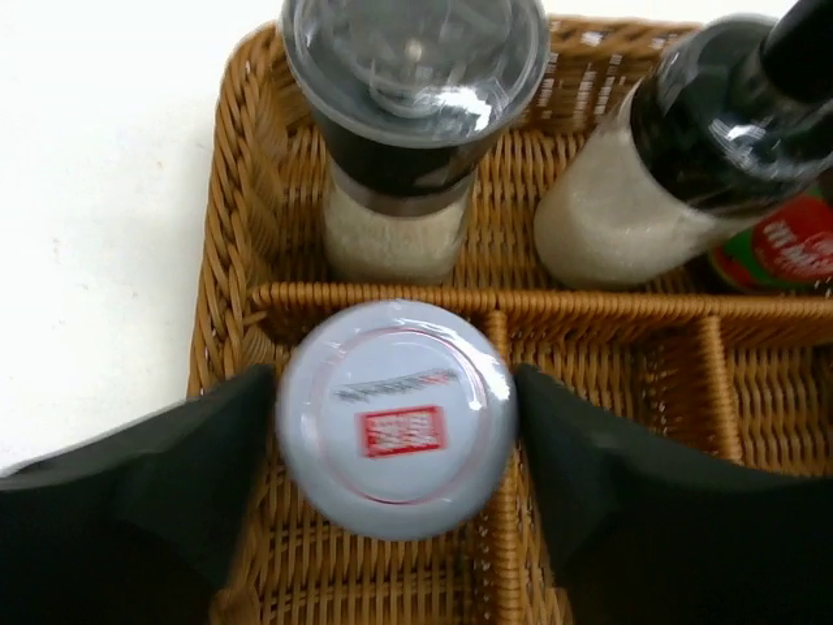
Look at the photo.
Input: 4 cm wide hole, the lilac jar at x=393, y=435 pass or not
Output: No
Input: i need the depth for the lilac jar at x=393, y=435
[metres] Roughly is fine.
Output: About 0.13 m
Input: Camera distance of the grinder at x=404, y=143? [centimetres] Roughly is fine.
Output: About 11 cm
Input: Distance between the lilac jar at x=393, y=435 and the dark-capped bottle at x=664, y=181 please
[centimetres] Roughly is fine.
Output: About 12 cm
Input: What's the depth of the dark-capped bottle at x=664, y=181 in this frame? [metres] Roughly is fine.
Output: About 0.16 m
